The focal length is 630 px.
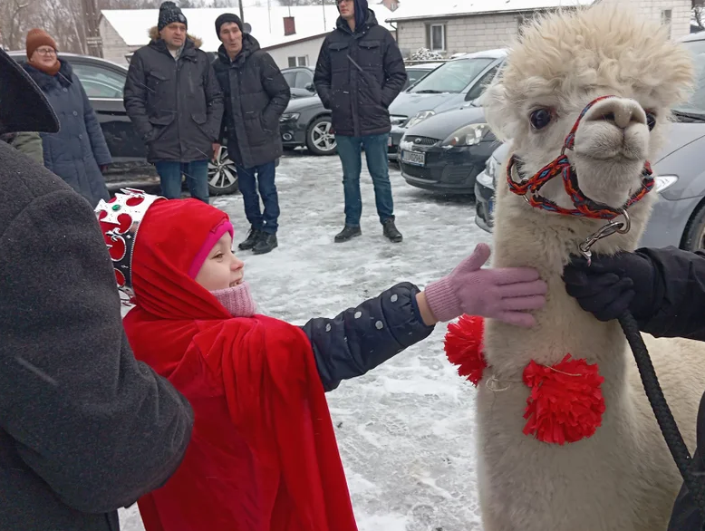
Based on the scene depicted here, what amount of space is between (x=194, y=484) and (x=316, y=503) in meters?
0.30

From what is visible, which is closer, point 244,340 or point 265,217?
point 244,340

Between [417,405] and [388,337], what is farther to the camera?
[417,405]

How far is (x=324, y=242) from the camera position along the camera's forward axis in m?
6.11

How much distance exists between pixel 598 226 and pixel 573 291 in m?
0.16

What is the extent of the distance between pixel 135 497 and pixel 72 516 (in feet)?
0.31

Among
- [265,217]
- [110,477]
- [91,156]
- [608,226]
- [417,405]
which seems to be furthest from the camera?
[265,217]

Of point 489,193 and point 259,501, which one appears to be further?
point 489,193

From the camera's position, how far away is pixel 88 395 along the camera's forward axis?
35.8 inches

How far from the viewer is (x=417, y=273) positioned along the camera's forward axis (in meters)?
5.11

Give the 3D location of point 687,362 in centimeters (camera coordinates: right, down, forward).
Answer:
(101, 29, 188)

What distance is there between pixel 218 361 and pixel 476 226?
518cm

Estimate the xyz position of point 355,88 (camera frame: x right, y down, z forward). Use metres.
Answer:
(0.03, -1.56, 5.53)

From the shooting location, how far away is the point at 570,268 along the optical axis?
4.50 feet

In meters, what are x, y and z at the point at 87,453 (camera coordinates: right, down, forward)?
(-0.38, 0.27, 0.93)

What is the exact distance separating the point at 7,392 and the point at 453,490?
2.18 metres

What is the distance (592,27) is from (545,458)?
0.97 metres

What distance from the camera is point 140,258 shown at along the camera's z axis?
1.51 meters

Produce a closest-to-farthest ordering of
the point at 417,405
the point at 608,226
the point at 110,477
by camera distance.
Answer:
the point at 110,477 < the point at 608,226 < the point at 417,405

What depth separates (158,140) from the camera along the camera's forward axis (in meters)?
5.57

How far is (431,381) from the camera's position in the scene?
3530 millimetres

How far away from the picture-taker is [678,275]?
1465 millimetres

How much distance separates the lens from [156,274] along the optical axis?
59.1 inches
